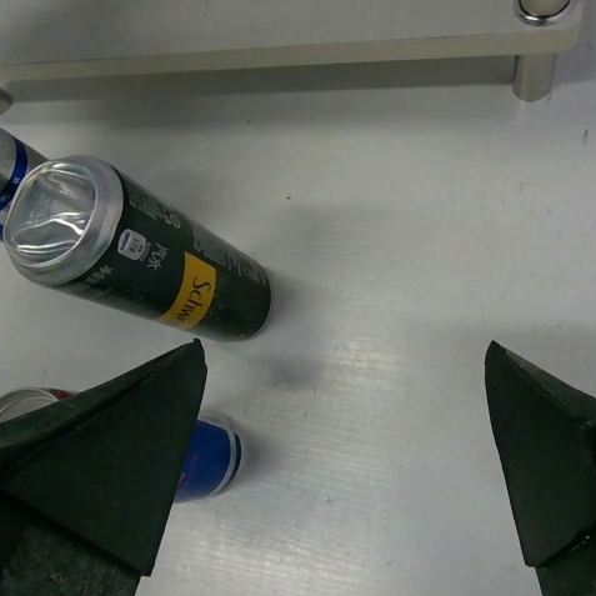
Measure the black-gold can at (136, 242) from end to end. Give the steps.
Actual size ≈ 14.1 cm
Edges: (13, 203), (268, 285)
Size in the image = √((268 - 13)² + (285 - 203)²) = 268 px
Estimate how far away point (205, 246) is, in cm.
24.1
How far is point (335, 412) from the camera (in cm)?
28.8
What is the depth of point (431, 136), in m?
0.327
